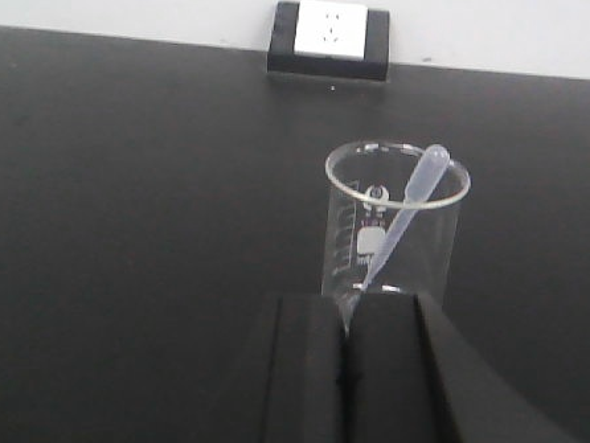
From the camera's view, which of the two is not the leftmost: the white wall socket @ (330, 27) or the black benchtop @ (125, 188)?

The white wall socket

If the arm picks up objects in order from the left of the image to the right, which does it grab first, the black benchtop @ (125, 188) or the white wall socket @ (330, 27)?

The black benchtop

Cropping in from just one edge, from which edge, top or bottom, would the black benchtop @ (125, 188) survive longer than the white wall socket @ (330, 27)?

Top

